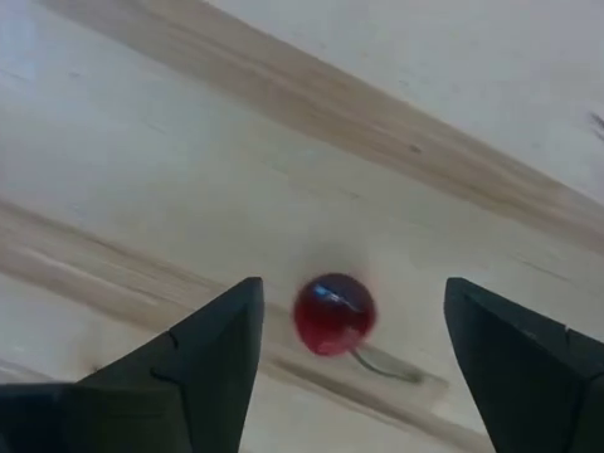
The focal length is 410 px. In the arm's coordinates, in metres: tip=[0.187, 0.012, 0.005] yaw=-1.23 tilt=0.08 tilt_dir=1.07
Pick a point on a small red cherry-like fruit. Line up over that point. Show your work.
Small red cherry-like fruit: at (334, 313)
Where the gripper would land: (364, 282)
Error right in the image ≈ -0.009 m
Error up in the image ≈ -0.007 m
Image right, in the arm's axes = (cos(yaw), sin(yaw)) = (cos(-1.23), sin(-1.23)) = (0.334, -0.942)
Image up, in the arm's axes = (-sin(yaw), cos(yaw)) = (0.942, 0.334)
Move = error right × image right + error up × image up = -0.009 × (0.334, -0.942) + (-0.007) × (0.942, 0.334) = (-0.010, 0.006) m
New position = tip + move = (0.187, 0.012) + (-0.010, 0.006) = (0.177, 0.018) m
Length of the move = √((-0.010)² + 0.006²) = 0.012 m
Lined up to begin with (within 0.02 m)? 0.012 < 0.02, so yes
